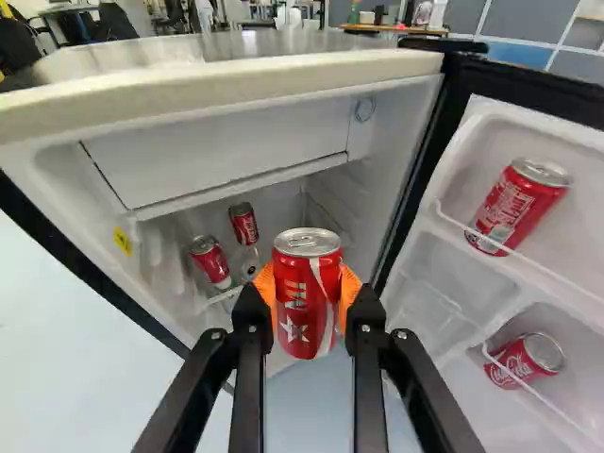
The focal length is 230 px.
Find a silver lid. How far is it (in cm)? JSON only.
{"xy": [548, 174], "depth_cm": 21.6}
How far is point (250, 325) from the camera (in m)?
0.127
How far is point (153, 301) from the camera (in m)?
0.290
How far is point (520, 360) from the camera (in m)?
0.305
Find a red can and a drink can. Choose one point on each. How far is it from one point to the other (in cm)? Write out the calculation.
Red can: pixel (533, 356), depth: about 29.5 cm
Drink can: pixel (206, 254), depth: about 43.7 cm
Offset in the image plane: about 51.7 cm
Depth offset = 43.7 - 29.5 = 14.2 cm
Straight-line distance = sqrt(offset in the image plane^2 + depth offset^2) = sqrt(51.7^2 + 14.2^2) = 53.6 cm
